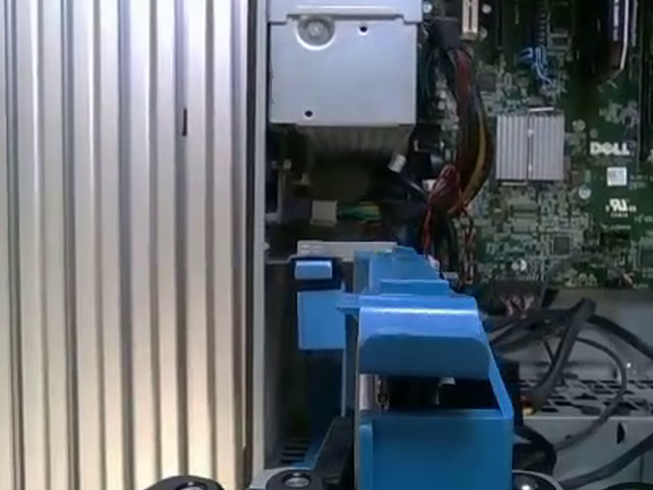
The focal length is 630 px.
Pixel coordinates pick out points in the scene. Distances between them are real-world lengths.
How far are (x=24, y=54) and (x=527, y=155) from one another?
342 mm

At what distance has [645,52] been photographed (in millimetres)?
392

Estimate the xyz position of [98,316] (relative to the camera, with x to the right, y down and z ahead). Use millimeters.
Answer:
(-156, 49, 433)

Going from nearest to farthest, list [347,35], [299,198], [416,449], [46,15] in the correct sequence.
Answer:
[416,449]
[347,35]
[299,198]
[46,15]

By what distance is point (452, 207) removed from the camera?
1.149 feet

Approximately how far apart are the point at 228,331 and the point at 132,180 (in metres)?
0.122

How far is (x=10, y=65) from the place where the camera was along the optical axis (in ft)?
1.423

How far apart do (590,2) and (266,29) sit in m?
0.215

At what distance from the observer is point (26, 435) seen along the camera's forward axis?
16.94 inches

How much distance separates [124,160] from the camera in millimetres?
430

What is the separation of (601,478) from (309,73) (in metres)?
0.256

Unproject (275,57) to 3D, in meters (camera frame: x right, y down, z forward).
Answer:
(-0.021, -0.079, 0.265)

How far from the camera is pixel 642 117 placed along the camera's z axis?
39.7cm

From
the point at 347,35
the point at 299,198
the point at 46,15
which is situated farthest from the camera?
the point at 46,15

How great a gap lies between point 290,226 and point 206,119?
163mm

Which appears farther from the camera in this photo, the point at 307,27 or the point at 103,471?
the point at 103,471

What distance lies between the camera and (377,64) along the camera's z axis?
0.264m

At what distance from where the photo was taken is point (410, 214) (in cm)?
35.5

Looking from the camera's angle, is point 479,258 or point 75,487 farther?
point 75,487

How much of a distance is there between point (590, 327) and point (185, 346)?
276mm

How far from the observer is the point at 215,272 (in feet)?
1.417

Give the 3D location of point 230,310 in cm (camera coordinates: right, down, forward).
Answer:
(-6.5, 4.5, 42.7)

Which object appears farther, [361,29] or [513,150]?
[513,150]
